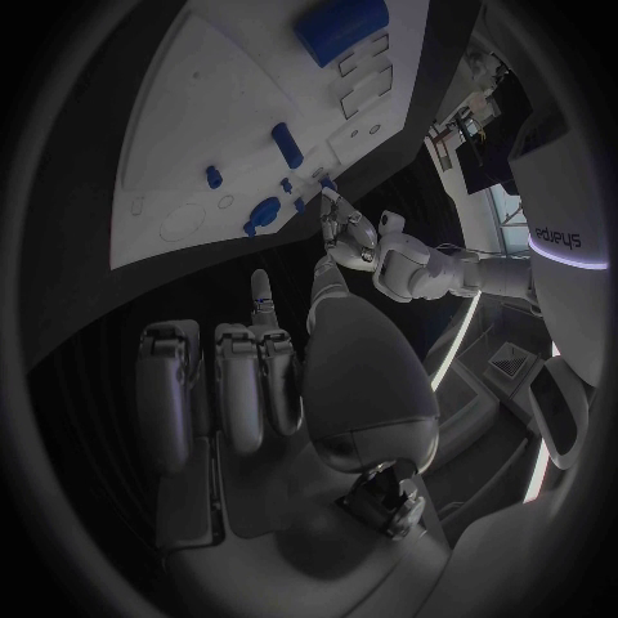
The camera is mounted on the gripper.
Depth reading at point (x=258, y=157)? 157 mm
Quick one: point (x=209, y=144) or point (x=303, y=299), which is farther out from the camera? point (x=303, y=299)
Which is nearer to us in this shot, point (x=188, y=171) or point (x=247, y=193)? point (x=188, y=171)
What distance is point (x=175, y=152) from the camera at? 86 mm
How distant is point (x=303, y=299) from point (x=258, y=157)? 707 mm
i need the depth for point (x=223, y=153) 122 mm
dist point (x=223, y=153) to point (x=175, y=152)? 46 mm
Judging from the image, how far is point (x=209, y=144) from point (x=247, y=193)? 125 mm
